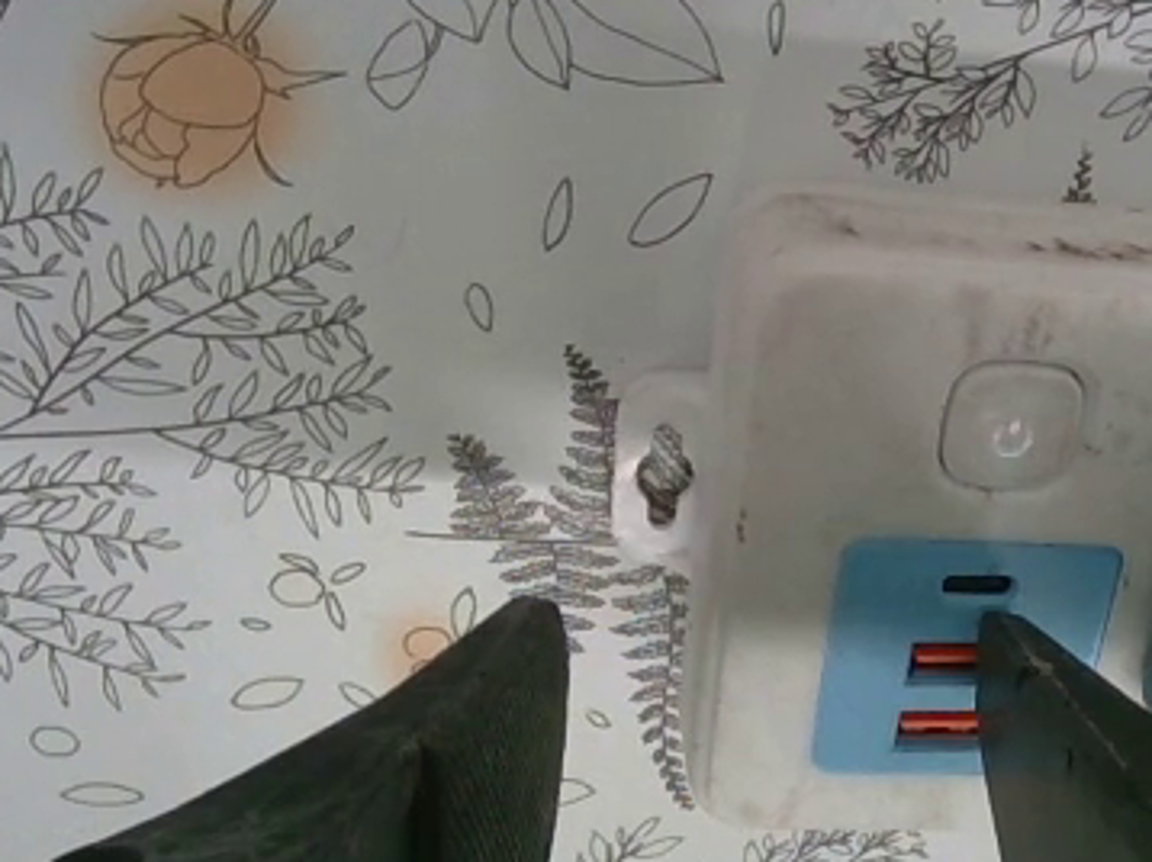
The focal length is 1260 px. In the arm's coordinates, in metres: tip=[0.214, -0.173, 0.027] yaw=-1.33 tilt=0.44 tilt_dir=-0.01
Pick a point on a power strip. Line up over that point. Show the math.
Power strip: at (995, 374)
Where the gripper would land: (767, 630)
Error right in the image: about 0.024 m
Error up in the image: about 0.033 m
Image right, in the arm's axes = (cos(yaw), sin(yaw)) = (cos(-1.33), sin(-1.33)) = (0.238, -0.971)
Image up, in the arm's axes = (-sin(yaw), cos(yaw)) = (0.971, 0.238)
Move = error right * image right + error up * image up = 0.024 * (0.238, -0.971) + 0.033 * (0.971, 0.238) = (0.038, -0.015) m
New position = tip + move = (0.214, -0.173) + (0.038, -0.015) = (0.252, -0.188) m
Length of the move = sqrt(0.038^2 + (-0.015)^2) = 0.041 m
Already lined up (within 0.02 m)? 0.041 >= 0.02, so no
